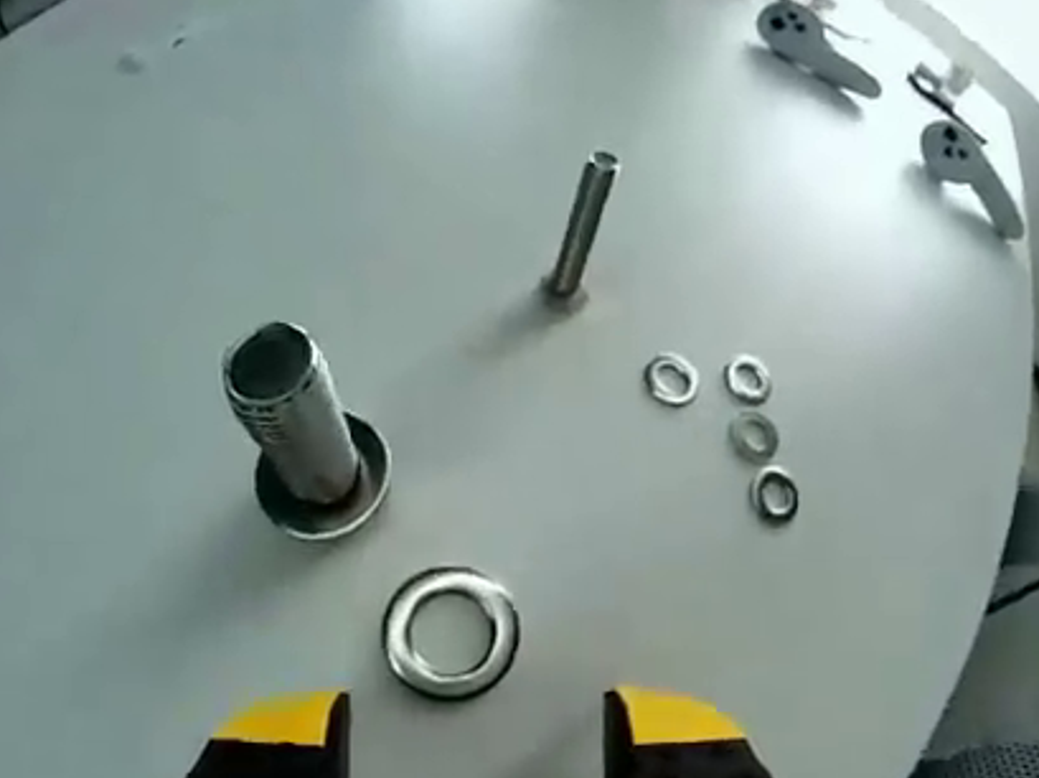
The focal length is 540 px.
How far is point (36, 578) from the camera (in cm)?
13.1
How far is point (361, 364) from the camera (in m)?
0.166
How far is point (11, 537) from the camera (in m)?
0.135
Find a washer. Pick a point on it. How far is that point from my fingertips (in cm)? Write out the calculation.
Where the fingertips would meet: at (460, 666), depth ≈ 12.4 cm
Washer: at (445, 580), depth ≈ 14.0 cm
Ahead = object depth - fingertip depth = 14.0 - 12.4 = 1.6 cm
Right of the fingertips ≈ -0.4 cm
Down from the fingertips ≈ -1.8 cm
Distance = sqrt(ahead^2 + right^2 + down^2) = sqrt(1.6^2 + (-0.4)^2 + (-1.8)^2) = 2.4 cm
